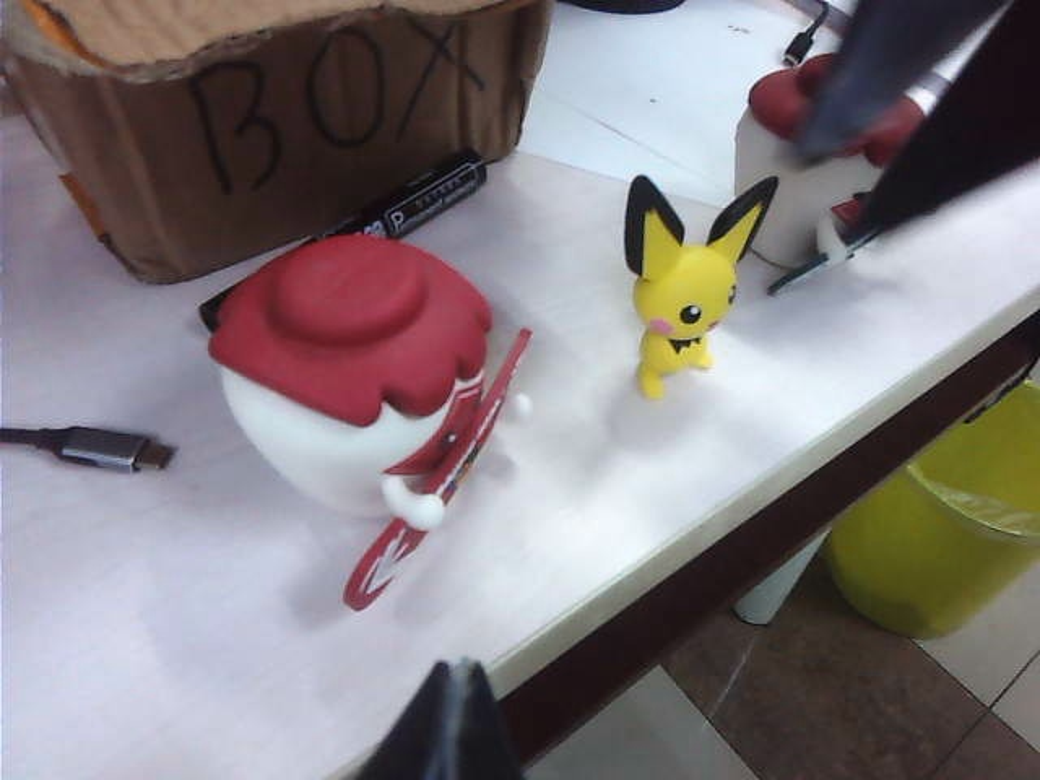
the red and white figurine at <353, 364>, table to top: 7.4 cm
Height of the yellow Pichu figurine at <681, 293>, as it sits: 6.8 cm
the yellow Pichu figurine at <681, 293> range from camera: 22.3 cm
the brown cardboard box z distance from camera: 25.0 cm
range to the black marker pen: 29.6 cm
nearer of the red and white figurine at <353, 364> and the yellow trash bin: the red and white figurine
